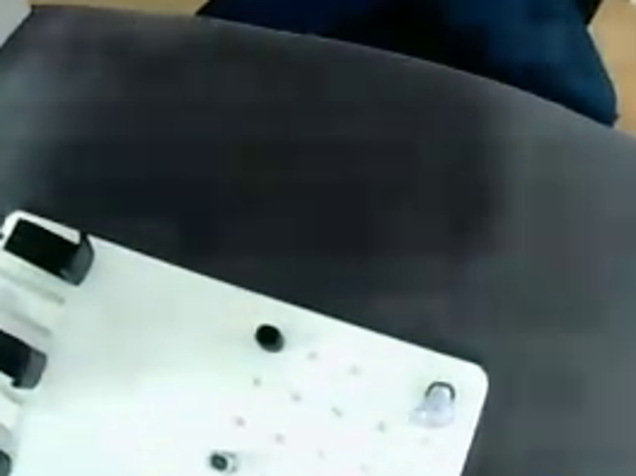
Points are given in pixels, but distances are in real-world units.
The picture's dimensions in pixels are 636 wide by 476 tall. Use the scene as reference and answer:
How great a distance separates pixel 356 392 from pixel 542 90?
553 mm

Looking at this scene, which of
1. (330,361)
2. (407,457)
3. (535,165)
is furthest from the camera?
(535,165)

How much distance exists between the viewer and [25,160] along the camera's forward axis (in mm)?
318

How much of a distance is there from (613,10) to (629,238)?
1558mm

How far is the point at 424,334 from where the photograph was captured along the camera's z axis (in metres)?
0.234

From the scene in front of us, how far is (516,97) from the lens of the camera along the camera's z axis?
0.294m

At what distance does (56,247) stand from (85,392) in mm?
79

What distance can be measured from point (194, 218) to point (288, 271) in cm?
6.4

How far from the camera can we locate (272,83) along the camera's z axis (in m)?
0.317

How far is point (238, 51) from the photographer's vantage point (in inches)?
13.19

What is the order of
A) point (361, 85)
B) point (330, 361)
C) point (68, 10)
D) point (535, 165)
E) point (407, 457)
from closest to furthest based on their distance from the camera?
point (407, 457) < point (330, 361) < point (535, 165) < point (361, 85) < point (68, 10)

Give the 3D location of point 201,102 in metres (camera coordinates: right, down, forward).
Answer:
(-0.075, -0.088, 0.316)

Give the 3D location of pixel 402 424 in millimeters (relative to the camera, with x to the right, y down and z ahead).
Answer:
(36, 81, 212)

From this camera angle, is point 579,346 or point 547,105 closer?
point 579,346

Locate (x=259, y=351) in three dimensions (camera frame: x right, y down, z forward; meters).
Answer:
(-0.027, 0.052, 0.233)

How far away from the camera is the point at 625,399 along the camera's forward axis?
0.208 m

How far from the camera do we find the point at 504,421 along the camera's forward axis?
8.33 inches

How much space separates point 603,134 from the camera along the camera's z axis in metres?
0.278

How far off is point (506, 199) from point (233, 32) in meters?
0.223

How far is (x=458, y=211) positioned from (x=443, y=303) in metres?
0.052

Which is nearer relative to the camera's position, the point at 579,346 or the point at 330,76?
the point at 579,346

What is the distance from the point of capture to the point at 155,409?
0.226 m

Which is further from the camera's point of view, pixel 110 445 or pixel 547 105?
pixel 547 105
